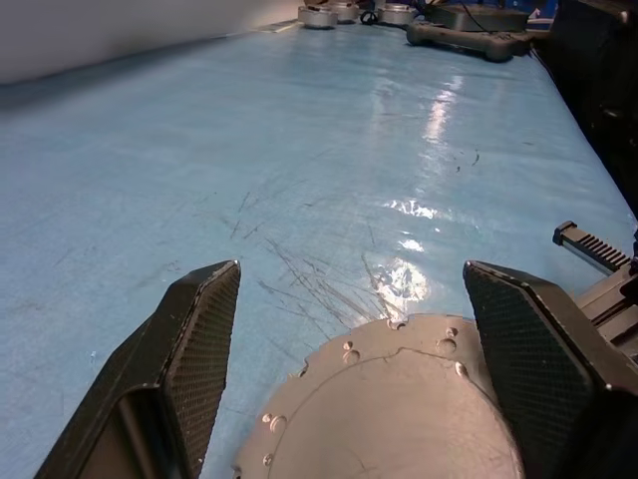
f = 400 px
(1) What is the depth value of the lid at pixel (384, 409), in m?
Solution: ~0.089 m.
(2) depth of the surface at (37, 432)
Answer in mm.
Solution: ~146 mm.
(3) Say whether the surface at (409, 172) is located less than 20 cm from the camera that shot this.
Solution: No.
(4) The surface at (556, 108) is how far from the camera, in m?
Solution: ~0.488 m.
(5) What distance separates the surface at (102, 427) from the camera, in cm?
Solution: ~5.6 cm.
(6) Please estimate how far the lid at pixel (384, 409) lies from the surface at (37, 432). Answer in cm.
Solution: ~13.6 cm.
